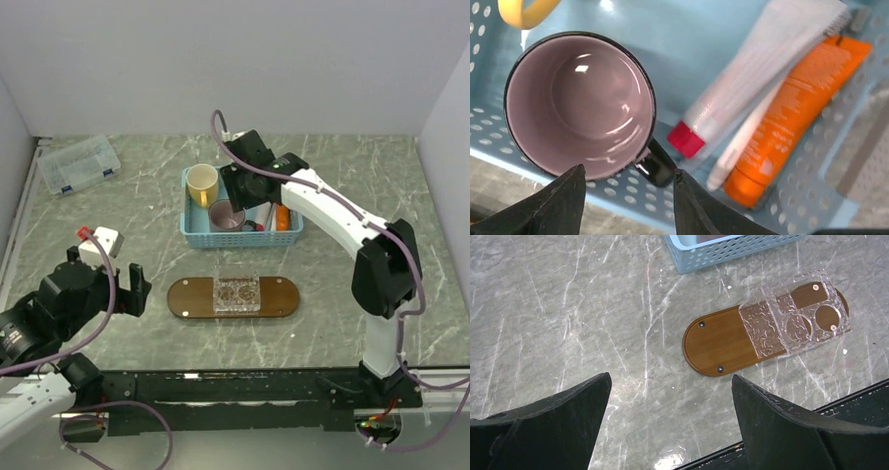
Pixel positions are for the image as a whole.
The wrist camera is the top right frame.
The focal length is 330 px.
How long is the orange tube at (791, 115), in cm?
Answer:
14.8
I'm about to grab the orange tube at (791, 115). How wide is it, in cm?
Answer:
3.3
